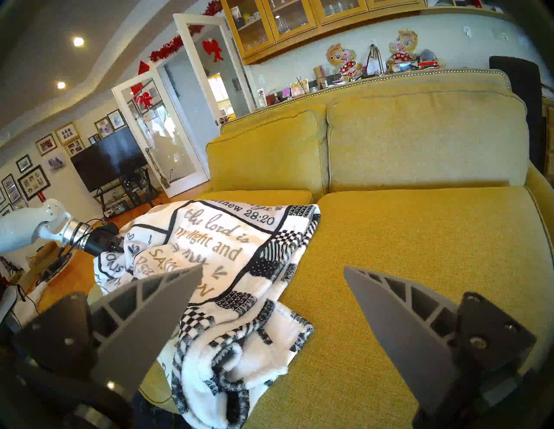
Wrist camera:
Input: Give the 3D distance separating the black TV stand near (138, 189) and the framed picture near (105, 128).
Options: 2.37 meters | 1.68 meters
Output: 1.68 meters
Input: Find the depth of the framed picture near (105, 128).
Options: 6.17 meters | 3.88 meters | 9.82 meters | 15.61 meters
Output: 3.88 meters
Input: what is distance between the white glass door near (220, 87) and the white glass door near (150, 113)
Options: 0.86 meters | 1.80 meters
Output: 1.80 meters
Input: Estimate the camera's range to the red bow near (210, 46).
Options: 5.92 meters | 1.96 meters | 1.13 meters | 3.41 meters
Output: 1.96 meters
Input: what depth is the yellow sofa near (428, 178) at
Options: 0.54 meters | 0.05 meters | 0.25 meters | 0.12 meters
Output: 0.54 meters
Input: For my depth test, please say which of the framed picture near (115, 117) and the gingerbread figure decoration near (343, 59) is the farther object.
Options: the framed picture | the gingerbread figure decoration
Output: the framed picture
